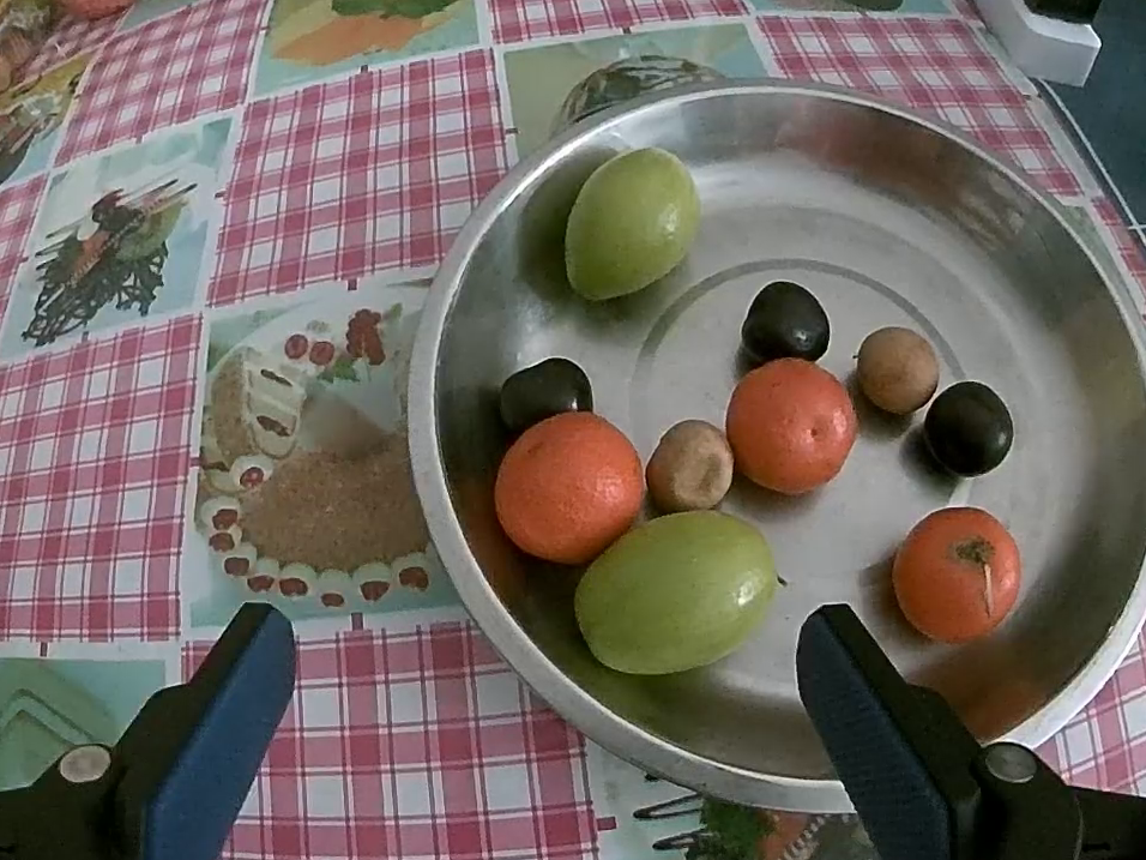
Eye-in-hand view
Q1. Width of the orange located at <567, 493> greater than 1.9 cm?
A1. yes

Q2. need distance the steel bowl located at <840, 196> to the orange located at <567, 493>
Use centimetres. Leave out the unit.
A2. 16.0

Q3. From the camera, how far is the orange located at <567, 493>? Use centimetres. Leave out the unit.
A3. 18.1

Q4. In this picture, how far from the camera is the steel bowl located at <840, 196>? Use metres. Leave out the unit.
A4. 0.248

